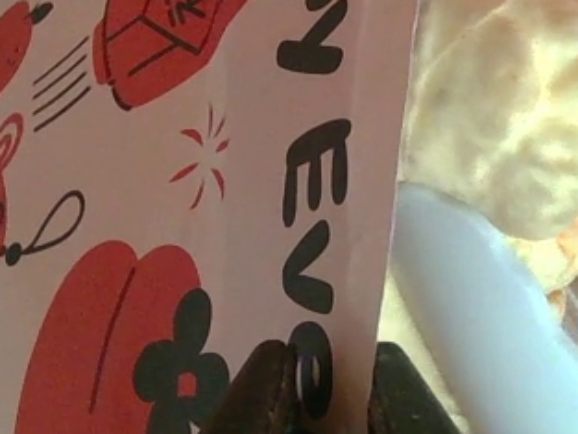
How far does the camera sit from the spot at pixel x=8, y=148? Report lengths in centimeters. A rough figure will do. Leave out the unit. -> 17
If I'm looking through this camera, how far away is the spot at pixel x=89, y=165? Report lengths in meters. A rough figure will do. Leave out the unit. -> 0.15
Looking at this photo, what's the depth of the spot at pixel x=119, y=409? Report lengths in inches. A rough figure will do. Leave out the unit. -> 5
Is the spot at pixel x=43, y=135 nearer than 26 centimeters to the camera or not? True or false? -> True
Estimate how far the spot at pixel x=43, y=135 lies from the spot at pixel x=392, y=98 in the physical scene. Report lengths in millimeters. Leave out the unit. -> 100
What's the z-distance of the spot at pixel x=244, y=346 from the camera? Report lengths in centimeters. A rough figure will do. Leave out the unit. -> 10
